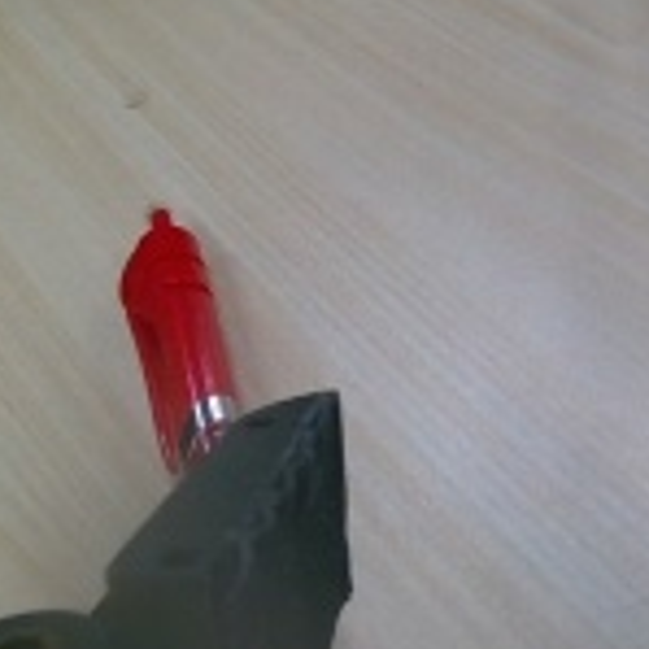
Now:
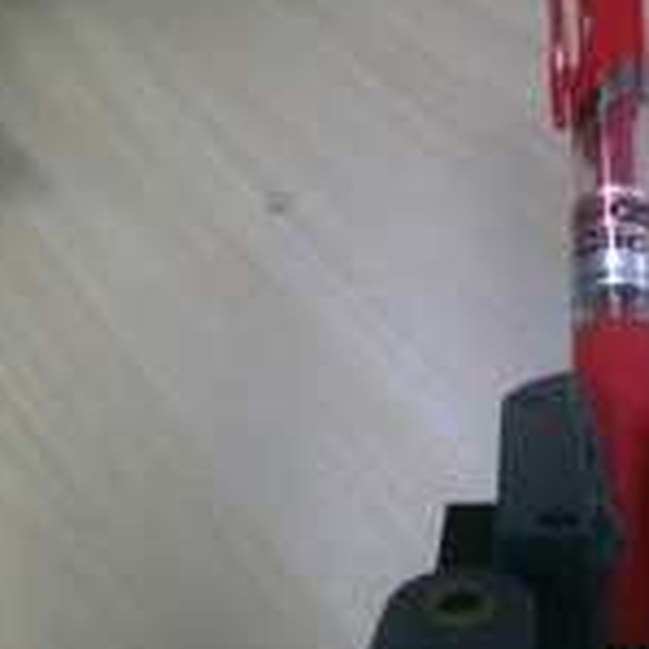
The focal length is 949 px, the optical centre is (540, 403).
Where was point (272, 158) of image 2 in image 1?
[134, 63]
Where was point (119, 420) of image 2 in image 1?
out of view
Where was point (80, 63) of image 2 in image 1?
out of view
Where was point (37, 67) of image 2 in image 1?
out of view
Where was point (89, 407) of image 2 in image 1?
out of view
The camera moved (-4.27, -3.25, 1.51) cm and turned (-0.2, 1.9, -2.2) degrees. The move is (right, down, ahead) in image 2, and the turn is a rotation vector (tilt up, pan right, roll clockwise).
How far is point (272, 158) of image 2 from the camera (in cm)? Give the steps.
Match in image 1: (134, 63)
Lens distortion: small
Without the rotation = (134, 63) rotated by (0.2, -1.9, 2.2) degrees = (109, 38)
Shift in x = 109 - 272 = -163 px
Pixels from centre = 109 - 540 = -431 px
Depth = (focal length * move right - pixels from centre * move ahead) / shift = (949 * (-4.27) - (-431) * 1.51) / (-163) = (-4052.23 - (-650.81)) / (-163) = -3401.42 / (-163) = 20.9 cm
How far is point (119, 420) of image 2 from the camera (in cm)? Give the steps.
Match in image 1: out of view, so can't triangulate
Depth by eye: about 17.3 cm
